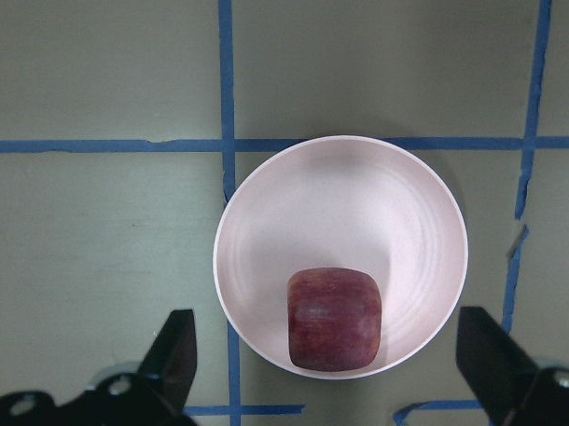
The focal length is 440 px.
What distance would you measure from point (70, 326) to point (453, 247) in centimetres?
32.7

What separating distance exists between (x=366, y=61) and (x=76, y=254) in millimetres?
279

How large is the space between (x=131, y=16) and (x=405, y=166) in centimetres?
23.0

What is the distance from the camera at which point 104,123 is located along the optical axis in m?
0.339

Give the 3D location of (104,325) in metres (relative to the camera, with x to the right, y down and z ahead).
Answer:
(-0.154, 0.097, 0.378)

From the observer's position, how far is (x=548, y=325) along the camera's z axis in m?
0.380

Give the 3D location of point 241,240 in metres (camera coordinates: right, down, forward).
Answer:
(-0.035, 0.022, 0.352)

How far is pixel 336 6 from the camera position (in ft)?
1.055

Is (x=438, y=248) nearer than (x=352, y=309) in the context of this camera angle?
No

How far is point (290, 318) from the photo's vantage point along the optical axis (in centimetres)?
30.1

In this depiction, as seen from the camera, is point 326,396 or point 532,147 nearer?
point 532,147

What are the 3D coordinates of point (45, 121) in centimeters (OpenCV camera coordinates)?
(-18.4, -7.0, 33.9)

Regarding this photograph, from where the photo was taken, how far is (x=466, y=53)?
1.078 feet

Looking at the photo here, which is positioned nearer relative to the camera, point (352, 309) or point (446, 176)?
point (352, 309)

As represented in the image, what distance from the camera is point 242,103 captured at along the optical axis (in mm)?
337

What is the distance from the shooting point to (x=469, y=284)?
1.217ft

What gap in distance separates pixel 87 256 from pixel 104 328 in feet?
0.215

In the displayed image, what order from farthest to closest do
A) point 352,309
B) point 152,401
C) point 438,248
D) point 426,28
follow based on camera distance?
point 438,248 → point 426,28 → point 352,309 → point 152,401

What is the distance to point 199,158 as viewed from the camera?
0.346 metres

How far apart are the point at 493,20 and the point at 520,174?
0.122 m

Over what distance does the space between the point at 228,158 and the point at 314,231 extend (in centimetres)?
9.0

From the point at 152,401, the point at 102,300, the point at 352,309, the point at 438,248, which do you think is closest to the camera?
the point at 152,401

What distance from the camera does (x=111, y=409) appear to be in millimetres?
92
